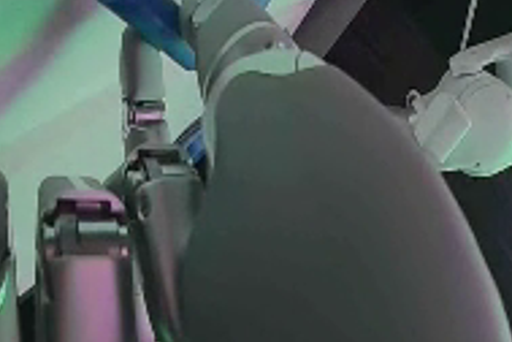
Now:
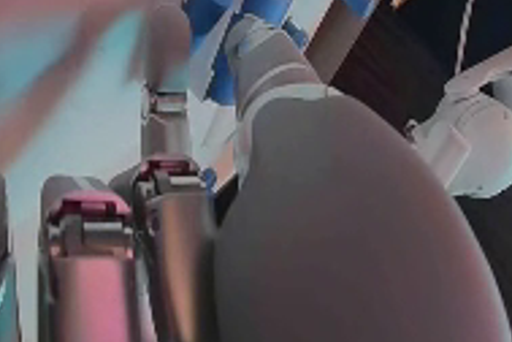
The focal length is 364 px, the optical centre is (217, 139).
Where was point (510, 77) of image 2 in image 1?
out of view
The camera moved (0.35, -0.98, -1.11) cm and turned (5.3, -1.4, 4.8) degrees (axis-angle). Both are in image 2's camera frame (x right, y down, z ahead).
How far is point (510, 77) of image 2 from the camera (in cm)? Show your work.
In image 1: out of view, so can't triangulate
Depth by eye ~ 31.4 cm
